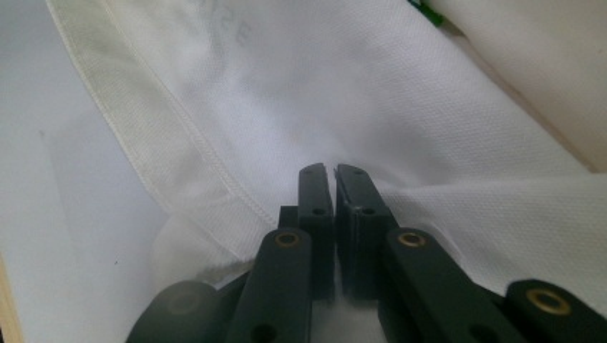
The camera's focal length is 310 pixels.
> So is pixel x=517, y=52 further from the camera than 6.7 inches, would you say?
No
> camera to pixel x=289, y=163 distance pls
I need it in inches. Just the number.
4.8
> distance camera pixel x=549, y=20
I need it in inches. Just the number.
4.3
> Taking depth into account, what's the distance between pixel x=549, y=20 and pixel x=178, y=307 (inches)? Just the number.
5.8
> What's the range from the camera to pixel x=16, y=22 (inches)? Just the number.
8.3
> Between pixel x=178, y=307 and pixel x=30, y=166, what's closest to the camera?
pixel x=178, y=307
